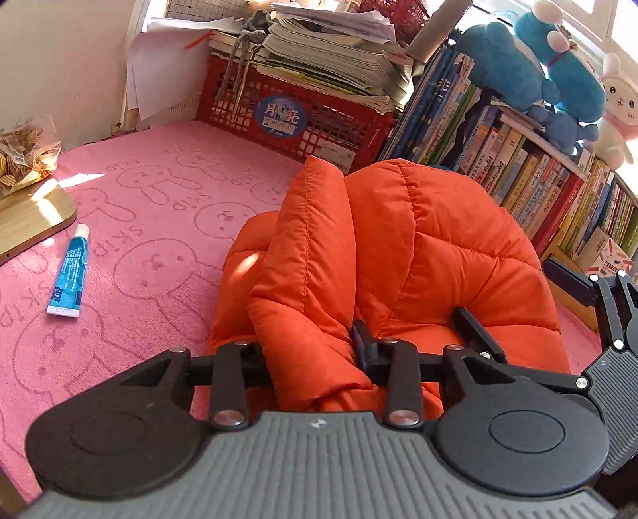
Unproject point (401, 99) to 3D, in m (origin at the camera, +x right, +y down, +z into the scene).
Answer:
(0.144, -0.274, 0.446)

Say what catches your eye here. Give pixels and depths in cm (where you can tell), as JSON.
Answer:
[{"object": "wooden board", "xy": [28, 220]}, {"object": "snack bag", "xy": [24, 152]}, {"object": "pink rabbit-print cloth", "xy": [152, 208], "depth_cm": 26.2}, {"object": "blue tube", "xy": [68, 276], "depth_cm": 16.1}, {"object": "puffy orange jacket", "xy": [419, 248], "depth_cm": 16.9}]

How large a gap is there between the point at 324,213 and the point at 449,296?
95mm

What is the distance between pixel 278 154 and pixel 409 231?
1.269 feet

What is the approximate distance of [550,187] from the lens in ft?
1.35

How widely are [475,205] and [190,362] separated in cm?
19.9

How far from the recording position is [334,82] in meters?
0.38

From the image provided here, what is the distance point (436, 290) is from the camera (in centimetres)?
16.9

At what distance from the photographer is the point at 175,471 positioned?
3.9 cm

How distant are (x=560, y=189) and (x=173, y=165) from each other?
0.64m

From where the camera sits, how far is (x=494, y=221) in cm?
18.8

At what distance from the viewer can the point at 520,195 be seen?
1.468 feet

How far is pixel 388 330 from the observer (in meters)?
0.16

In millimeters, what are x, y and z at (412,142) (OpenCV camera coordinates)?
(155, -190, 445)

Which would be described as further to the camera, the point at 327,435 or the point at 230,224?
the point at 230,224

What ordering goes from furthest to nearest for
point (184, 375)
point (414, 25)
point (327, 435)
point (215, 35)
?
1. point (215, 35)
2. point (414, 25)
3. point (184, 375)
4. point (327, 435)

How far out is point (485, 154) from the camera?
432 millimetres

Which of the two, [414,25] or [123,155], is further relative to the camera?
[414,25]
